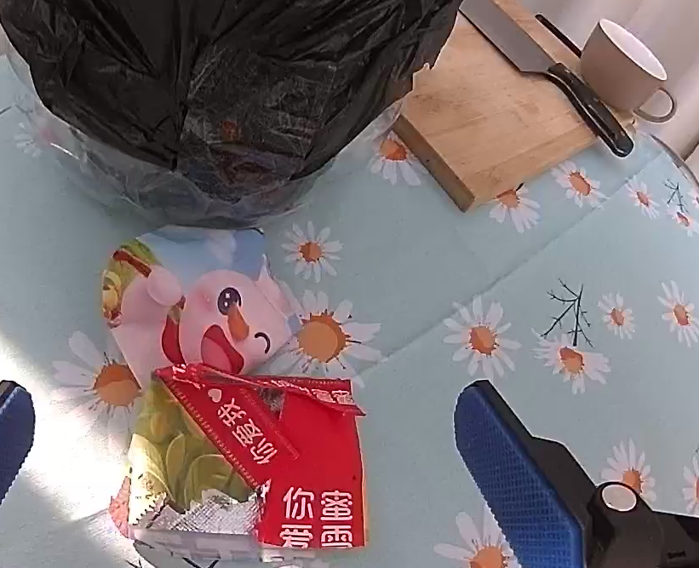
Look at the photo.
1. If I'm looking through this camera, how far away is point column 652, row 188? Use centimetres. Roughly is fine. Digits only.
50
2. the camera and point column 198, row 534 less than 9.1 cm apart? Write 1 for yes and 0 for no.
0
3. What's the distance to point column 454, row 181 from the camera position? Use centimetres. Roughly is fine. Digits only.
36
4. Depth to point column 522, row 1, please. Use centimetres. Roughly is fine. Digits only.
90
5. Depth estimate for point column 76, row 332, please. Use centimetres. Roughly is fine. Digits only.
23
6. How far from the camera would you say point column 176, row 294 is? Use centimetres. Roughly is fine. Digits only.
21
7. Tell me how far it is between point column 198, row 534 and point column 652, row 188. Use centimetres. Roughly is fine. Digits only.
54
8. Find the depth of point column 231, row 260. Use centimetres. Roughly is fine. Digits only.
24
